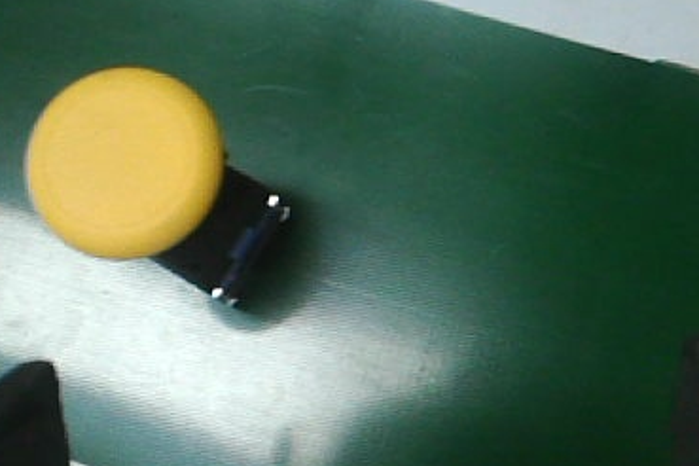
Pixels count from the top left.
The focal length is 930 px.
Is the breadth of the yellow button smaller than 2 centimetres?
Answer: Nope
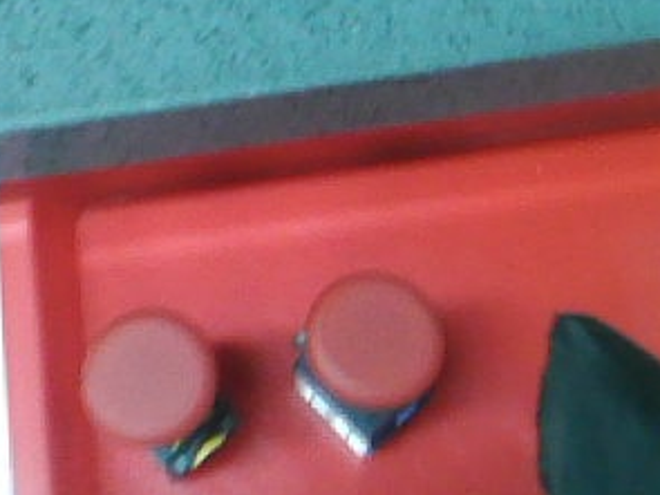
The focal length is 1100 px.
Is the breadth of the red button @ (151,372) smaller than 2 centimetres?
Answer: Nope
